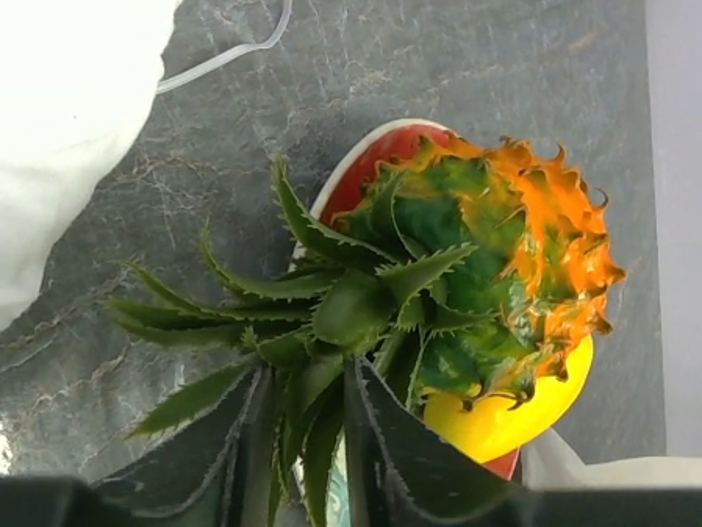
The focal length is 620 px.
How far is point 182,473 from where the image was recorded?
0.077 meters

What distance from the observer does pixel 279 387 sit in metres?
0.152

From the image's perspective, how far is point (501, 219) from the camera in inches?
7.51

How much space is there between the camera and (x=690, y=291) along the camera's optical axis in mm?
801

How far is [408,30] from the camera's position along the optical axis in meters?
0.336

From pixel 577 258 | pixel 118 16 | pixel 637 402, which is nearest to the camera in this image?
pixel 118 16

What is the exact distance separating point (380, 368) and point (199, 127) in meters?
0.111

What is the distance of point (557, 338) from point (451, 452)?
0.411ft

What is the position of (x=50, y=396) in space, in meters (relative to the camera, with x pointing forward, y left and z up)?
(0.171, 0.087, -0.039)

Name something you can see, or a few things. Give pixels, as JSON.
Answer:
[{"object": "yellow mango", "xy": [502, 418]}]

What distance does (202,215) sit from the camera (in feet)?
0.717

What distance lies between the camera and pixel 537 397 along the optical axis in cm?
29.7

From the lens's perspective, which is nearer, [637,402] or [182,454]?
[182,454]

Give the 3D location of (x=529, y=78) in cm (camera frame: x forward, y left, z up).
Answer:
(46.8, -13.1, 13.6)

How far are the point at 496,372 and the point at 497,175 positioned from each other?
0.208 feet

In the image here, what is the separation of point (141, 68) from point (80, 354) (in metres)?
0.085

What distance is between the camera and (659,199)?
813mm

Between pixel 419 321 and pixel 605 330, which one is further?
pixel 605 330
